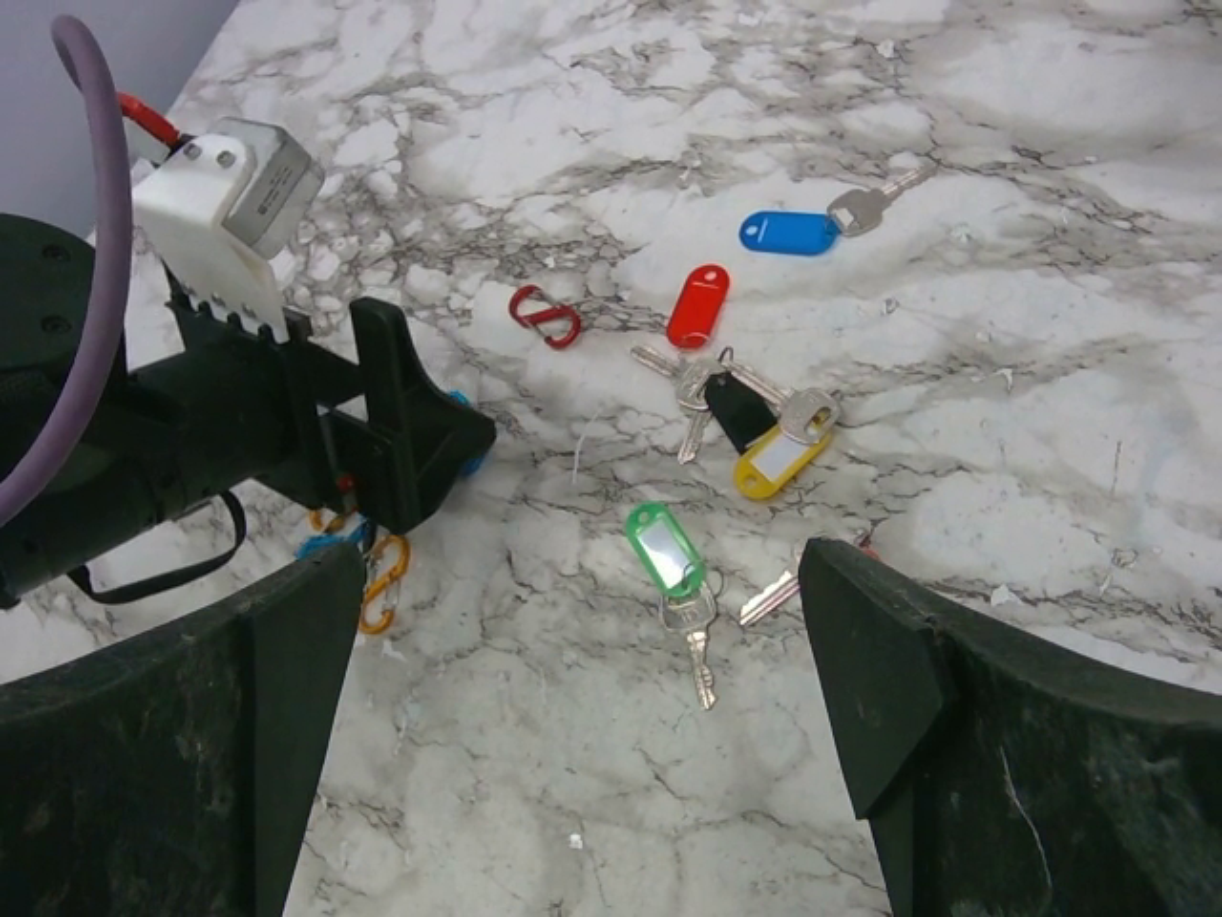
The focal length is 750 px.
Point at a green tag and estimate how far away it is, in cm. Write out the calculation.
Location: (663, 549)
Edges: (637, 509), (693, 593)
Apparent size = sqrt((693 - 637)^2 + (593 - 509)^2) = 101 px
True size: about 4.7 cm
Depth = focal length * true size / apparent size = 750 * 4.7 / 101 = 34.9 cm
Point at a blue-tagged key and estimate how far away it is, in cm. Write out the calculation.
Location: (770, 230)
Edges: (739, 230), (837, 235)
Apparent size = sqrt((837 - 739)^2 + (235 - 230)^2) = 98 px
True size: about 4.8 cm
Depth = focal length * true size / apparent size = 750 * 4.8 / 98 = 36.7 cm
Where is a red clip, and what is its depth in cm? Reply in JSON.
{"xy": [558, 314], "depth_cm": 39.9}
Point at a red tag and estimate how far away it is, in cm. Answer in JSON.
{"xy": [707, 287], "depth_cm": 36.9}
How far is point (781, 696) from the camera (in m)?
0.295
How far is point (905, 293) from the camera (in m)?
0.333
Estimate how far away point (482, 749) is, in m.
0.336
